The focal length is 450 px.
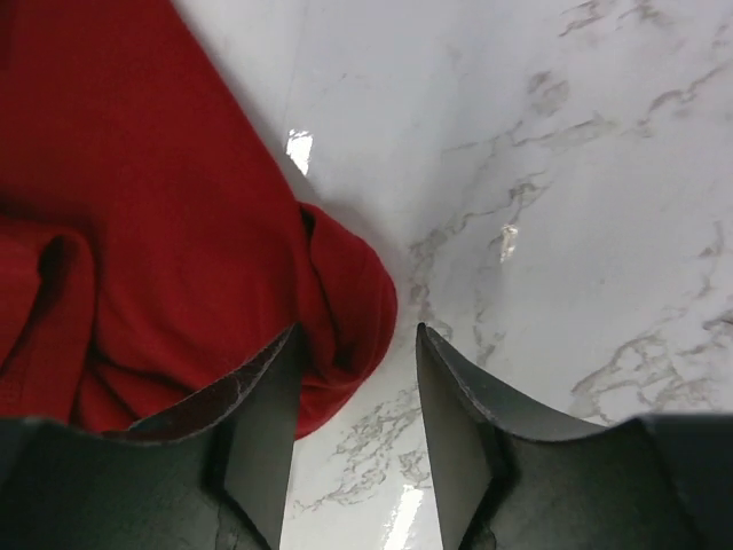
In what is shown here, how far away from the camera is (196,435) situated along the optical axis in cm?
6.3

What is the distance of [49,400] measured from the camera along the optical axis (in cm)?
16.8

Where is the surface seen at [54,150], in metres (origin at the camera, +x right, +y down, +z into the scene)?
(-0.111, -0.045, 0.159)

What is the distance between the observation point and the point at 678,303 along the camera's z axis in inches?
5.73

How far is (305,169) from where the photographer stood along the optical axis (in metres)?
0.155

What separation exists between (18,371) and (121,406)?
39mm

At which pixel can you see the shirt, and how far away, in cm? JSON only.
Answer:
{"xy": [345, 298], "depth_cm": 14.5}

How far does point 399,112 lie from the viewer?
0.145m

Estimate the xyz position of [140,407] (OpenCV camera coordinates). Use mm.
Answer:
(-84, 49, 167)

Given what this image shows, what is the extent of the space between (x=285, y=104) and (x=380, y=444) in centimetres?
13.1

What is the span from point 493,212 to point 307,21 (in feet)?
0.284

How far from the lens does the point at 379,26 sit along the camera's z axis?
14.0 centimetres

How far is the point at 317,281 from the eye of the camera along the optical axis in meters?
0.146

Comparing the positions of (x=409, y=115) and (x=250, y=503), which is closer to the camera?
(x=250, y=503)

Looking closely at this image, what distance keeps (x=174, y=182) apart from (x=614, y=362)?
16.4 cm

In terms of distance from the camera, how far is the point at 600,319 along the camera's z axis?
0.495 feet

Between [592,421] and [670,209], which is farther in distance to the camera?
[592,421]

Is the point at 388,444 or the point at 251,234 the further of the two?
the point at 388,444
